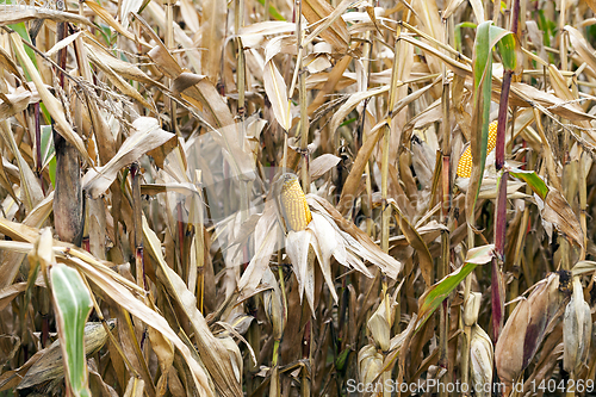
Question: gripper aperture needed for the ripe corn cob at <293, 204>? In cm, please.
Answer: Approx. 4.1 cm.

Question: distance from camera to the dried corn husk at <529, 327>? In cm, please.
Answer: Approx. 106.8 cm.

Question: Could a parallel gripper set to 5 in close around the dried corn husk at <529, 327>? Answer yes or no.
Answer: Yes.

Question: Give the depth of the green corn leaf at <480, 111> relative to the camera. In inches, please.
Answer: Approx. 36.6 in.

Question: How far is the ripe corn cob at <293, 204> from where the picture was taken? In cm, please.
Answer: Approx. 106.2 cm.

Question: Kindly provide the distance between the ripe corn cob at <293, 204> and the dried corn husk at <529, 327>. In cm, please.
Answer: Approx. 45.0 cm.

